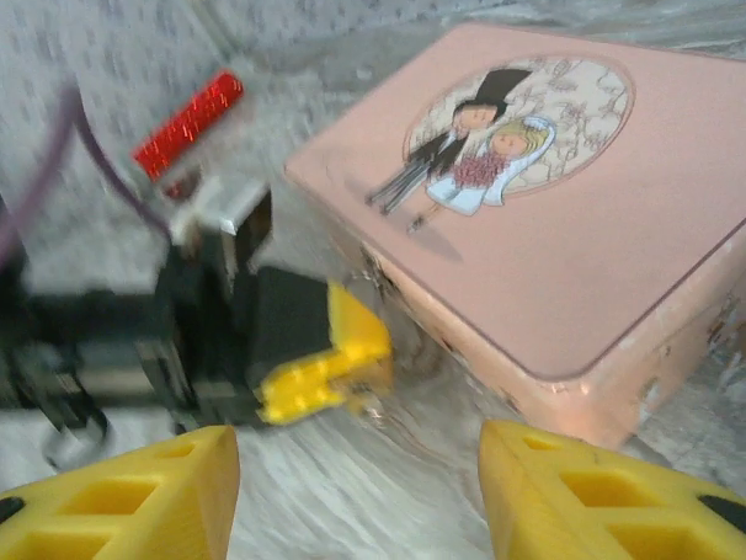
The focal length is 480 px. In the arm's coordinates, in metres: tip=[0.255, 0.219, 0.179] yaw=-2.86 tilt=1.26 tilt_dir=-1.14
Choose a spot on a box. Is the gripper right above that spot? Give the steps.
Box: pixel (539, 187)
Going straight down, the gripper lands at: (472, 548)
Error right in the picture ≈ 0.060 m
Error up in the picture ≈ 0.138 m
Picture right, in the arm's axes = (cos(yaw), sin(yaw)) = (cos(-2.86), sin(-2.86)) = (-0.961, -0.278)
Picture up, in the arm's axes = (-sin(yaw), cos(yaw)) = (0.278, -0.961)
Move = error right × picture right + error up × picture up = 0.060 × (-0.961, -0.278) + 0.138 × (0.278, -0.961) = (-0.019, -0.149) m
Target = tip + move = (0.255, 0.219) + (-0.019, -0.149) = (0.236, 0.070) m
Length of the move = √((-0.019)² + (-0.149)²) = 0.150 m
Lined up (within 0.02 m)? 0.150 ≥ 0.02, so no
